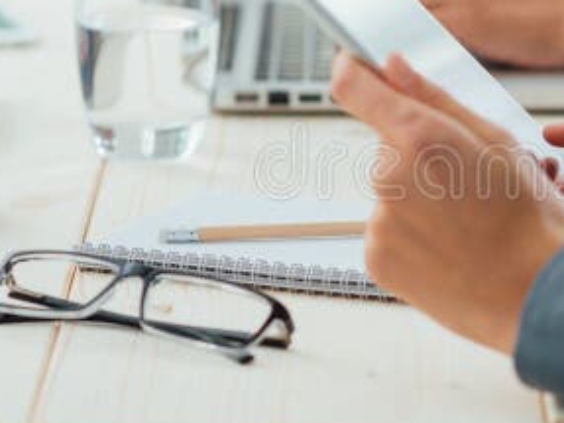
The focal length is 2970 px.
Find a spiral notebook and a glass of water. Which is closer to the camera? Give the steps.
Spiral notebook: at (252, 258), depth ≈ 136.7 cm
Glass of water: at (146, 48), depth ≈ 158.0 cm
Compare the depths: 136.7 < 158.0
Closer: spiral notebook
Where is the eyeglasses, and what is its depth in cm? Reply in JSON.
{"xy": [138, 302], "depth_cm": 131.1}
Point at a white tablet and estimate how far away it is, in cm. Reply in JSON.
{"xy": [394, 24], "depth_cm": 131.3}
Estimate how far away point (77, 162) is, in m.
1.544
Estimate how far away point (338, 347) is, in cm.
128.4
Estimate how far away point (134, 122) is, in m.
1.555
